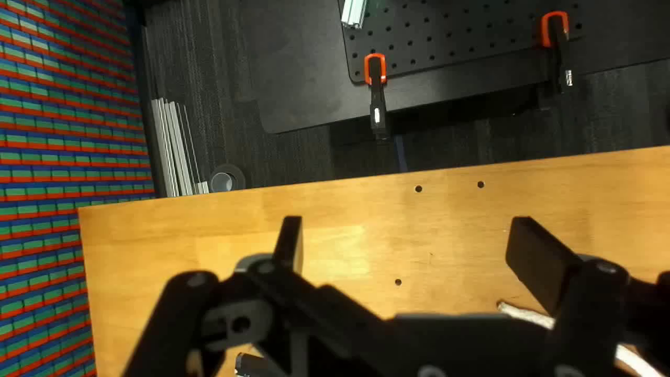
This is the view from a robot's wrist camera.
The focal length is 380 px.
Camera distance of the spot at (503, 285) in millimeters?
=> approx. 509 millimetres
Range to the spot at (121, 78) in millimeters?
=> approx. 1257 millimetres
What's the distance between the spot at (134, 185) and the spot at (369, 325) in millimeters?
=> approx. 1311 millimetres
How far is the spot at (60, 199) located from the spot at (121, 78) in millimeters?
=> approx. 489 millimetres
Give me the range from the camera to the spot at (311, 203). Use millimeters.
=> approx. 561 millimetres
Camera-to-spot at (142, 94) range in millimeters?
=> approx. 1394 millimetres
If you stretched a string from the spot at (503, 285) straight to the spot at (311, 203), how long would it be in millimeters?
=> approx. 284 millimetres
